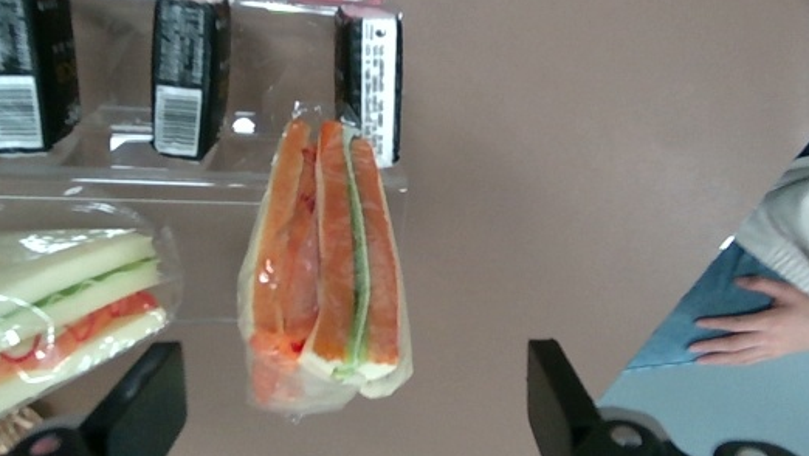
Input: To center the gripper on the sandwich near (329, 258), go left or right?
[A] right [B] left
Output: B
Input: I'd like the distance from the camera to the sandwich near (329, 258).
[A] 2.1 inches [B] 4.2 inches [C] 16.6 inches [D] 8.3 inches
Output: D
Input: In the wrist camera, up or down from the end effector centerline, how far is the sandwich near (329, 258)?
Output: Up: 0.2 inches.
